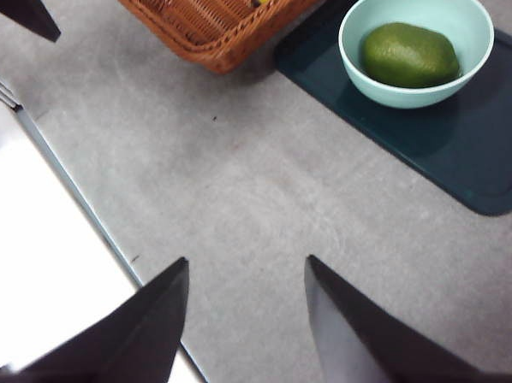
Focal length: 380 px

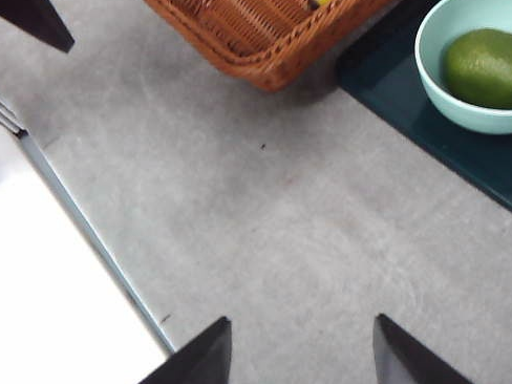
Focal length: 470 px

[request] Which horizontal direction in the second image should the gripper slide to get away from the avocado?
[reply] left
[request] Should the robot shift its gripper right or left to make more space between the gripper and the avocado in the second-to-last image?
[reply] left
